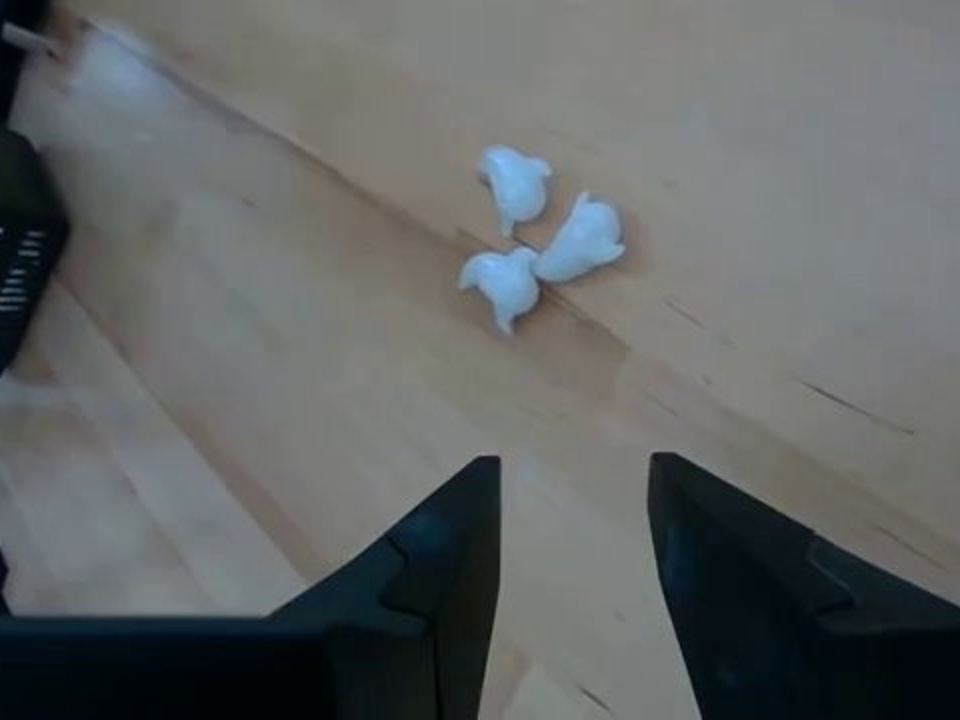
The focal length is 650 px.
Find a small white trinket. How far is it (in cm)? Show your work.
Pixel: (517, 173)
Endpoints: (507, 147), (532, 219)
Size in the image = sqrt((532 - 507)^2 + (219 - 147)^2) = 76 px
Real size: about 2.3 cm
Depth = focal length * real size / size in the image = 650 * 2.3 / 76 = 19.7 cm
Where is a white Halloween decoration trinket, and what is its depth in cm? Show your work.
Pixel: (495, 271)
Endpoints: (488, 299), (535, 252)
Size in the image = sqrt((535 - 488)^2 + (299 - 252)^2) = 66 px
Real size: about 1.9 cm
Depth = focal length * real size / size in the image = 650 * 1.9 / 66 = 18.7 cm
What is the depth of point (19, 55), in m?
0.414
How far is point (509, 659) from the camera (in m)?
0.189
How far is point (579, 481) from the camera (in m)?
0.179
